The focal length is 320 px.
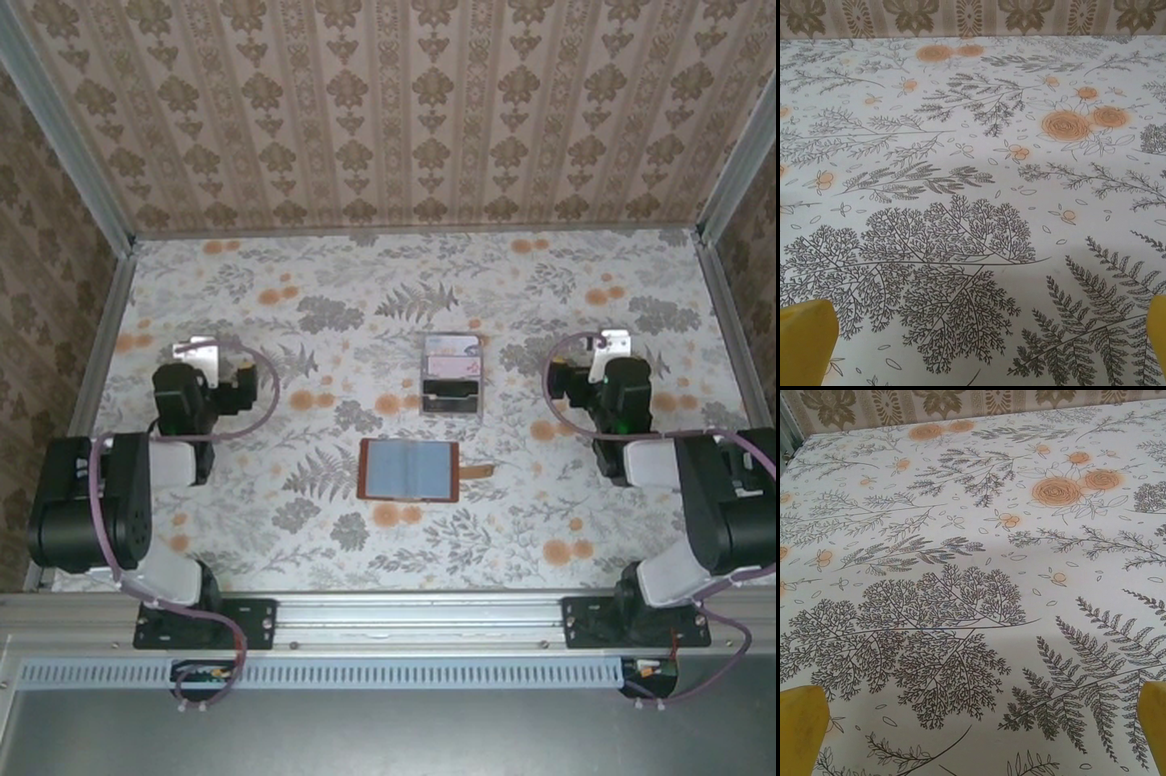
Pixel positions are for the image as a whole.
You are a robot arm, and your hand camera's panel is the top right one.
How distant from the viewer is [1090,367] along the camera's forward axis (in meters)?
0.145

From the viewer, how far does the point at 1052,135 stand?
0.252 metres

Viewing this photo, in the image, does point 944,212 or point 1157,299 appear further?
point 944,212

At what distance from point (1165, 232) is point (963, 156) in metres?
0.147

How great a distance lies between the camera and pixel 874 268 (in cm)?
18.6

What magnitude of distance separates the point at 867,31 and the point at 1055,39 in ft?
0.791

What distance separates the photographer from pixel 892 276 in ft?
0.597

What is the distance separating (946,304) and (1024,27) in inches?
14.00

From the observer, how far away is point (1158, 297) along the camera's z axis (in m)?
0.086

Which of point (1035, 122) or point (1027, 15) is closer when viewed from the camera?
point (1035, 122)

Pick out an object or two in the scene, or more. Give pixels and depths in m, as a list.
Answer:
- table (986,169): 0.232 m

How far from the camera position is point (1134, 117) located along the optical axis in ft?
0.862

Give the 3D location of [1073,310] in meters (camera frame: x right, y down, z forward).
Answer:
(0.053, 0.062, 0.163)

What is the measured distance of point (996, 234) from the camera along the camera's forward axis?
19.5 cm

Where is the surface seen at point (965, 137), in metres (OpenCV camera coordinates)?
(-0.006, -0.045, 0.257)

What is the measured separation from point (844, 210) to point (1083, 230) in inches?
6.20

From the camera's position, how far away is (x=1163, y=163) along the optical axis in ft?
0.745

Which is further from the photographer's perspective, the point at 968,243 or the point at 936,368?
the point at 968,243
